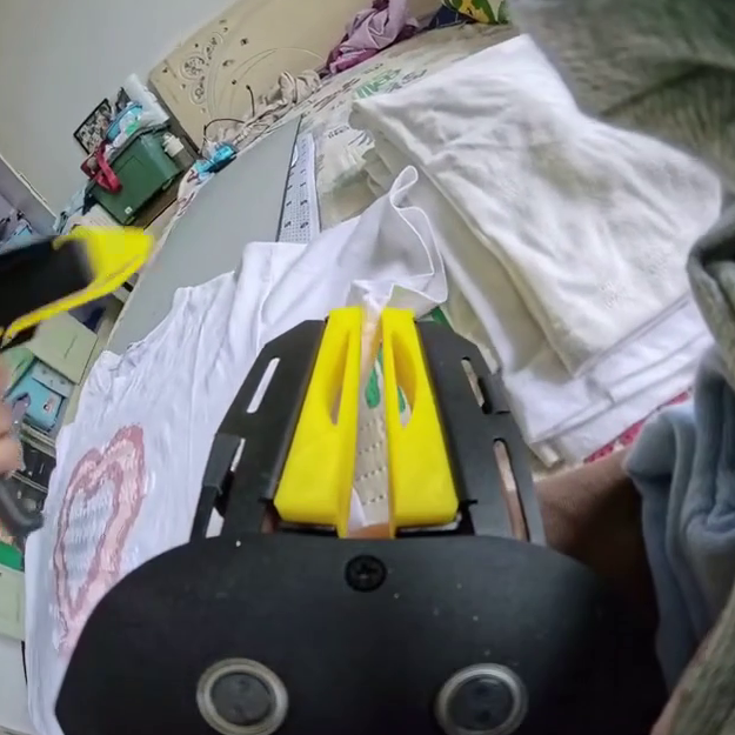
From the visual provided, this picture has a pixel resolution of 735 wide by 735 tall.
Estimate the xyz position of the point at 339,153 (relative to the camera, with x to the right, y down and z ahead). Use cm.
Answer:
(-5.4, -38.5, 51.9)

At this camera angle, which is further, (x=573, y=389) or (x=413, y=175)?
(x=413, y=175)

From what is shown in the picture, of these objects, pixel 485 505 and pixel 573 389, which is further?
pixel 573 389

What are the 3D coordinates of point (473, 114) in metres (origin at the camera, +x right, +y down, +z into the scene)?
(0.090, -0.208, 0.216)

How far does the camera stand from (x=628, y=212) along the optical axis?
0.133m

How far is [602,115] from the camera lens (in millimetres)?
148

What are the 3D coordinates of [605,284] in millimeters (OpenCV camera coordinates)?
(119, -38, 136)

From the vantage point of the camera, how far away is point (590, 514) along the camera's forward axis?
0.101m

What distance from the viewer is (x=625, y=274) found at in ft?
0.429

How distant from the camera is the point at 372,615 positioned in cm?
4.4

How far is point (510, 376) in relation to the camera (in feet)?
0.548

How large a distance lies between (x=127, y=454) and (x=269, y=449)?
393mm

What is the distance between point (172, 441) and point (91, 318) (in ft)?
9.946

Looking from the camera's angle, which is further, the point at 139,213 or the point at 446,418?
the point at 139,213

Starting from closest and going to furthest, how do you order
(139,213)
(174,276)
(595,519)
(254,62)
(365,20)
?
1. (595,519)
2. (174,276)
3. (365,20)
4. (254,62)
5. (139,213)

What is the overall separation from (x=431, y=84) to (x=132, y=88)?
2292 millimetres

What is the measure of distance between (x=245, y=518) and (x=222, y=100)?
2244 millimetres

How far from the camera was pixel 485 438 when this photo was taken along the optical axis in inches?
2.90

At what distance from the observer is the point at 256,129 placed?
122.5 centimetres

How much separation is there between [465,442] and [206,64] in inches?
91.67

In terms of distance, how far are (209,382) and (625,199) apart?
1.237 feet

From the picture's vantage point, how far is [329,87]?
109.2 cm

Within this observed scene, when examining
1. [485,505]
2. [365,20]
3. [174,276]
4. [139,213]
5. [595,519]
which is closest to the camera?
[485,505]
